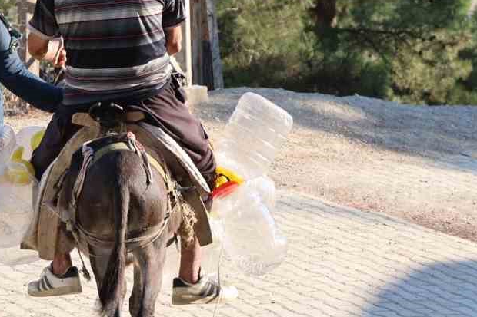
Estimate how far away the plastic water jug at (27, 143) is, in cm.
564.8
